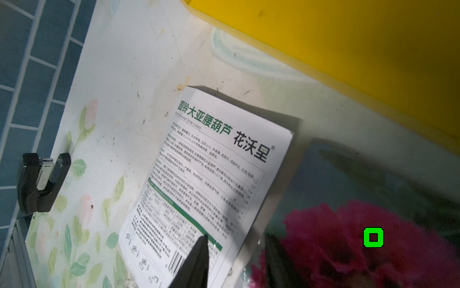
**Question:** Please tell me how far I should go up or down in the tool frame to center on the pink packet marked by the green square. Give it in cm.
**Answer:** 1.7 up

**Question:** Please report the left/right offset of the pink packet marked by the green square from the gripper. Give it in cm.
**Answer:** 6.8 to the right

